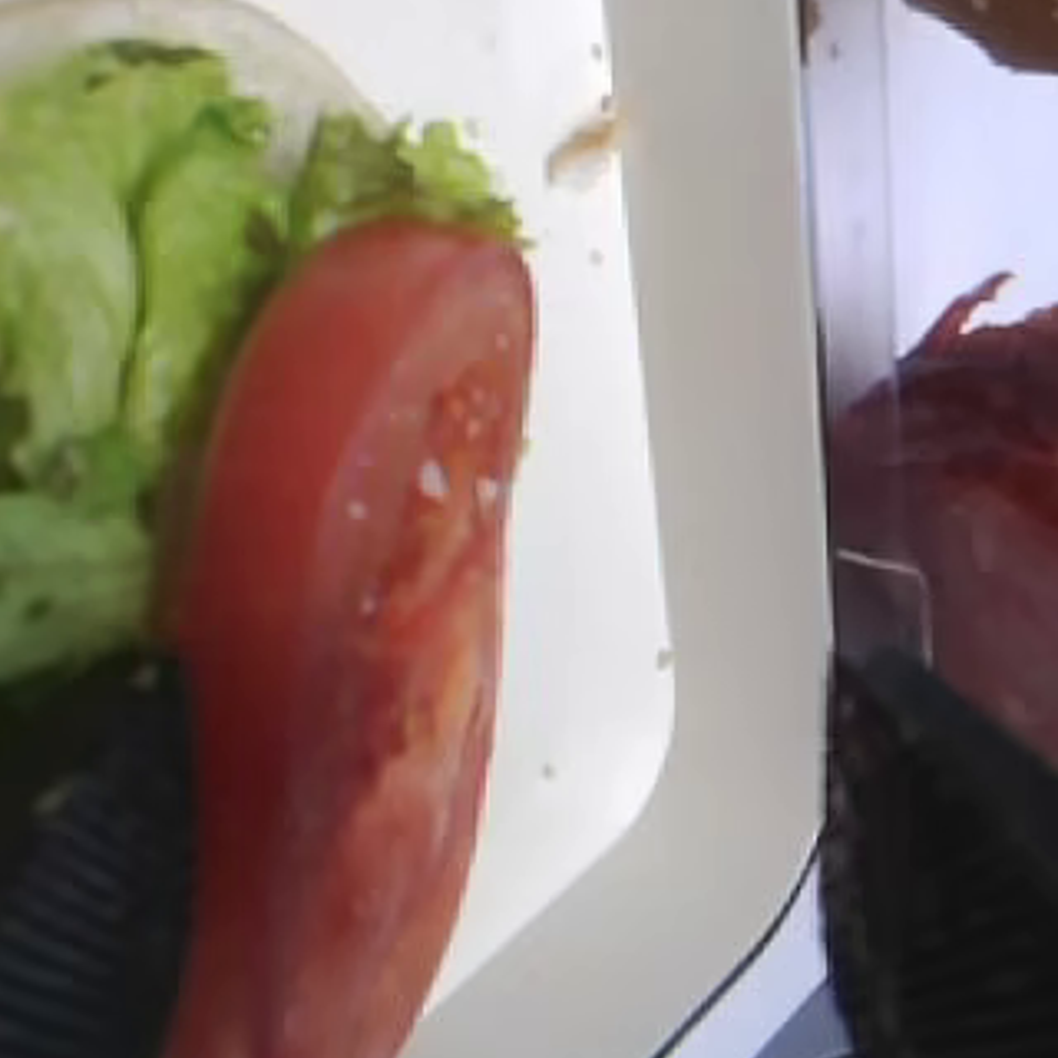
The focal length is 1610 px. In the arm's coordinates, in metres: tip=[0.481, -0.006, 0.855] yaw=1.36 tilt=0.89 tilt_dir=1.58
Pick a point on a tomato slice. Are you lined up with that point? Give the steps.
Tomato slice: at (338, 613)
Spot straight below the gripper: (328, 698)
Offset right in the image ~ 0.002 m
Offset up in the image ~ 0.006 m
Image right, in the arm's axes = (cos(yaw), sin(yaw)) = (cos(1.36), sin(1.36)) = (0.209, 0.978)
Image up, in the arm's axes = (-sin(yaw), cos(yaw)) = (-0.978, 0.209)
Move = offset right * image right + offset up * image up = 0.002 * (0.209, 0.978) + 0.006 * (-0.978, 0.209) = (-0.005, 0.003) m
Target = tip + move = (0.481, -0.006) + (-0.005, 0.003) = (0.476, -0.003) m
Length of the move = sqrt((-0.005)**2 + 0.003**2) = 0.006 m
Lined up (within 0.02 m)? 0.006 < 0.02, so yes
